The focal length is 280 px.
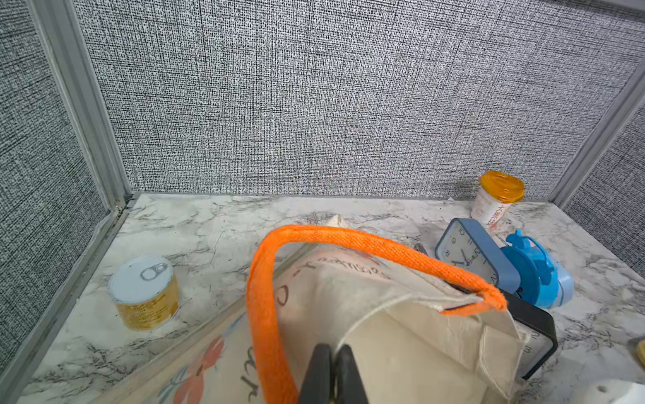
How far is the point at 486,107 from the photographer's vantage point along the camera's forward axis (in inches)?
25.68

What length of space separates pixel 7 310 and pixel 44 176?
179 millimetres

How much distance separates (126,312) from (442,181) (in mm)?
721

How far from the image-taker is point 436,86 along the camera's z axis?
1.983ft

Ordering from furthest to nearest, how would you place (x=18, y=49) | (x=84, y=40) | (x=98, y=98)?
(x=98, y=98), (x=84, y=40), (x=18, y=49)

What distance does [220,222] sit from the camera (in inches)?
21.88

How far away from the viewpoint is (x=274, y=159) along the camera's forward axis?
0.636 metres

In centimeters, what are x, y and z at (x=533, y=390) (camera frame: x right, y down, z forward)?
(29.9, 24.9, 38.9)

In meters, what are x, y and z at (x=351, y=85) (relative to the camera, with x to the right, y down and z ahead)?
(0.061, -0.226, 0.576)

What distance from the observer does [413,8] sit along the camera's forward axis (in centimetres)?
51.4

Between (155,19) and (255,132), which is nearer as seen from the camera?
(155,19)

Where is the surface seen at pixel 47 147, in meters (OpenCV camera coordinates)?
(-0.427, -0.080, 0.437)

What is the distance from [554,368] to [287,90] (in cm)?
63.2

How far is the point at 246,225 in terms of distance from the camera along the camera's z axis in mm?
560

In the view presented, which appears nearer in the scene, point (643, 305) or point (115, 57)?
point (115, 57)

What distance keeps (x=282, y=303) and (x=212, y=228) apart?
0.458 metres

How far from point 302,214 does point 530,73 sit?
595 millimetres

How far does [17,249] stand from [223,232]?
0.274 m

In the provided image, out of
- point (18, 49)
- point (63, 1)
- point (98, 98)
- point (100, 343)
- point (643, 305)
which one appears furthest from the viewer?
point (643, 305)

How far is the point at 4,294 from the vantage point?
0.373 m

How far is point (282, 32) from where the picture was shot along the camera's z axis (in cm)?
50.3

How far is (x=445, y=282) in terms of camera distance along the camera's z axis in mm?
193
